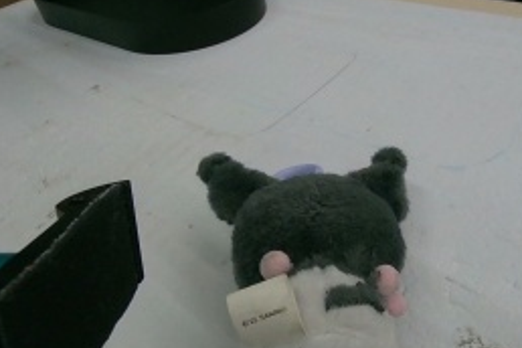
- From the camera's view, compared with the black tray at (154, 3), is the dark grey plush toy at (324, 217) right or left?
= right
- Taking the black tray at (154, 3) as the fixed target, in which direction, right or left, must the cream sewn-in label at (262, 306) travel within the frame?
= left
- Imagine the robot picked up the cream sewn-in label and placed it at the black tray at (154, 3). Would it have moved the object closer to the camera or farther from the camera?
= farther
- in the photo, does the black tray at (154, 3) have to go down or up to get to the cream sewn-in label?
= down
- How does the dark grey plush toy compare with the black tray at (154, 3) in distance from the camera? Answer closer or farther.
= closer
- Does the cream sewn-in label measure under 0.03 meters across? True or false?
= true
